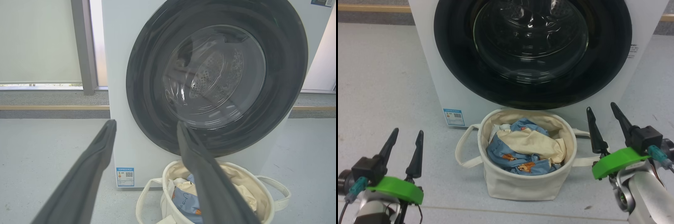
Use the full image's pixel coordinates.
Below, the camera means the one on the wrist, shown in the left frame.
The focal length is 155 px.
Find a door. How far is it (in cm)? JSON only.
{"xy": [216, 76], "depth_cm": 45.9}
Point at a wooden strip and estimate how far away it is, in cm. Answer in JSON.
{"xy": [29, 107], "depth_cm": 119.8}
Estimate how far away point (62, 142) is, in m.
0.94
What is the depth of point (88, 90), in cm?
125.3
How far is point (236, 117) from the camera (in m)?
0.48
